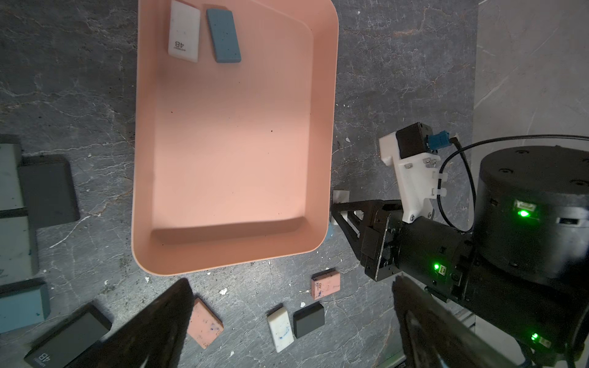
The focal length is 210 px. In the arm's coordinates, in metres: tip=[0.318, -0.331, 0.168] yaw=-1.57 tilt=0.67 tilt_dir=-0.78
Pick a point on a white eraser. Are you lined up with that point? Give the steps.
White eraser: pixel (185, 16)
Spot straight below the gripper: (227, 225)
Offset right in the image ≈ -0.040 m
Offset up in the image ≈ 0.189 m
Image right, in the arm's axes = (cos(yaw), sin(yaw)) = (cos(-1.57), sin(-1.57)) = (0.001, -1.000)
Image up, in the arm's axes = (-sin(yaw), cos(yaw)) = (1.000, 0.001)
Move = offset right × image right + offset up × image up = -0.040 × (0.001, -1.000) + 0.189 × (1.000, 0.001) = (0.189, 0.040) m
Goal = tip + move = (0.318, -0.331) + (0.189, 0.040) = (0.507, -0.291) m
Length of the move = √(0.189² + 0.040²) = 0.193 m
Lined up (within 0.02 m)? 0.193 ≥ 0.02, so no
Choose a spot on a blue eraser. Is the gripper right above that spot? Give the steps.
Blue eraser: pixel (221, 26)
Spot straight below the gripper: (227, 225)
Offset right in the image ≈ -0.008 m
Offset up in the image ≈ 0.189 m
Image right, in the arm's axes = (cos(yaw), sin(yaw)) = (cos(-1.57), sin(-1.57)) = (0.001, -1.000)
Image up, in the arm's axes = (-sin(yaw), cos(yaw)) = (1.000, 0.001)
Move = offset right × image right + offset up × image up = -0.008 × (0.001, -1.000) + 0.189 × (1.000, 0.001) = (0.189, 0.008) m
Goal = tip + move = (0.318, -0.331) + (0.189, 0.008) = (0.507, -0.323) m
Length of the move = √(0.189² + 0.008²) = 0.189 m
Lined up (within 0.02 m)? 0.189 ≥ 0.02, so no
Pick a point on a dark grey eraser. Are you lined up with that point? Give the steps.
Dark grey eraser: pixel (307, 317)
Spot straight below the gripper: (227, 225)
Offset right in the image ≈ 0.101 m
Offset up in the image ≈ -0.125 m
Image right, in the arm's axes = (cos(yaw), sin(yaw)) = (cos(-1.57), sin(-1.57)) = (0.001, -1.000)
Image up, in the arm's axes = (-sin(yaw), cos(yaw)) = (1.000, 0.001)
Move = offset right × image right + offset up × image up = 0.101 × (0.001, -1.000) + (-0.125) × (1.000, 0.001) = (-0.125, -0.101) m
Goal = tip + move = (0.318, -0.331) + (-0.125, -0.101) = (0.193, -0.432) m
Length of the move = √((-0.125)² + (-0.101)²) = 0.161 m
Lined up (within 0.02 m)? 0.161 ≥ 0.02, so no
